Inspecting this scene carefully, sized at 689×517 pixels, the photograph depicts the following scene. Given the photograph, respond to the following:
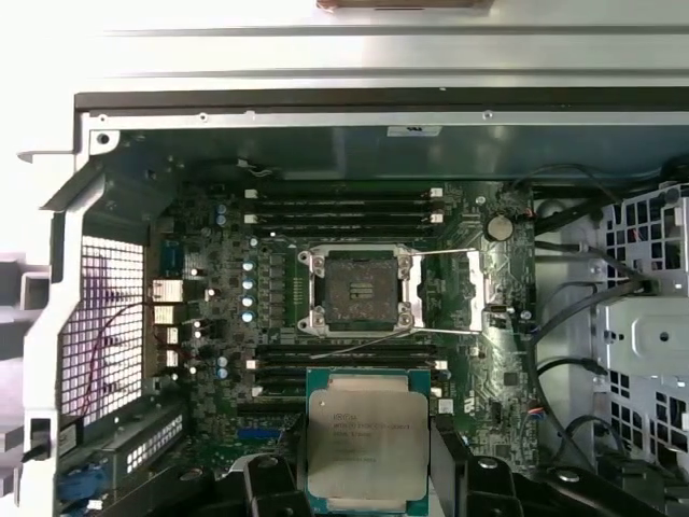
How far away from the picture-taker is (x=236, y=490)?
103 mm

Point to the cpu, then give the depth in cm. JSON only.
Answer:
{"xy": [366, 442], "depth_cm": 15.0}

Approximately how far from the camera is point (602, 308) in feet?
0.888

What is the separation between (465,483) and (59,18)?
48.9cm

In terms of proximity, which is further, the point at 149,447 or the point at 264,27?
the point at 264,27

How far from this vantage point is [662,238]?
0.956 ft

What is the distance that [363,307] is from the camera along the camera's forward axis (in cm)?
34.6

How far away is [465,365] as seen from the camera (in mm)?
347

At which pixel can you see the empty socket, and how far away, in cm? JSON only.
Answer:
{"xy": [354, 292], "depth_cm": 34.9}

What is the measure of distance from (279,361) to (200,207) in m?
0.143

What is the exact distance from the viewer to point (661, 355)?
264 mm

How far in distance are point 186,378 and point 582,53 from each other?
44.1 centimetres

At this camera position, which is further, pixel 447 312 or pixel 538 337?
pixel 447 312

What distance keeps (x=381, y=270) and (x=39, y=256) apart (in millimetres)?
229

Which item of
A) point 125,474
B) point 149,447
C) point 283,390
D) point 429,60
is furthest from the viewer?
point 429,60

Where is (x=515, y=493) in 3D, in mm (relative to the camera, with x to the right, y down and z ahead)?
(40, 53, 97)

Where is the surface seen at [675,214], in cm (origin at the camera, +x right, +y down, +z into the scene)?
(21.8, -3.1, 27.6)

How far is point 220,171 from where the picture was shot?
0.325 metres

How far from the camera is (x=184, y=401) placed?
0.346 meters
